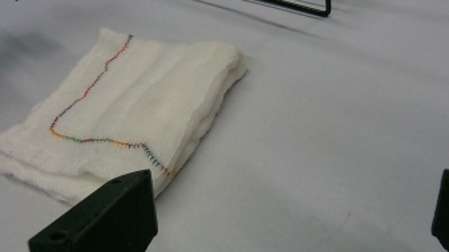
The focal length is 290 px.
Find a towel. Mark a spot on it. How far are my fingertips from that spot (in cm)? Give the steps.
Where the fingertips would meet: pixel (289, 175), depth ≈ 11.2 cm
Towel: pixel (121, 122), depth ≈ 17.6 cm
Forward = object depth − fingertip depth = 17.6 − 11.2 = 6.4 cm
Right of the fingertips ≈ -9.8 cm
Down from the fingertips ≈ -2.9 cm
Straight-line distance = √(forward² + right² + down²) = √(6.4² + (-9.8)² + (-2.9)²) = 12.1 cm
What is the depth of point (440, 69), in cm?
17.8
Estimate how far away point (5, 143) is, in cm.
19.0
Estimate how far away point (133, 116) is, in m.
0.177
